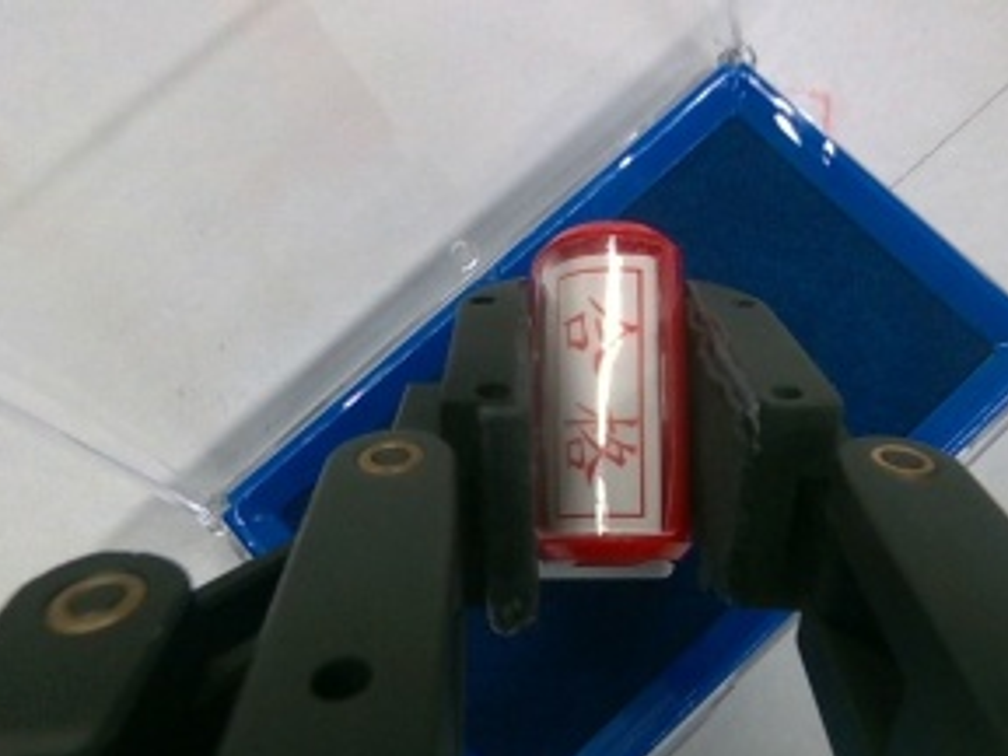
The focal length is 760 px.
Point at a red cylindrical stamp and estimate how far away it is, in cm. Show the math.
Location: (610, 516)
Endpoints: (607, 222), (614, 565)
Size in the image = sqrt((614 - 607)^2 + (565 - 222)^2) = 343 px
Physical size: about 4.8 cm
Depth = focal length * physical size / size in the image = 760 * 4.8 / 343 = 10.6 cm
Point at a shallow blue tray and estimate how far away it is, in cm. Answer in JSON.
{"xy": [736, 180], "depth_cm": 14.6}
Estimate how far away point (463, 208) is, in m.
0.164
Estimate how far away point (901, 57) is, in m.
0.165
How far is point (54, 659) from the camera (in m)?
0.056
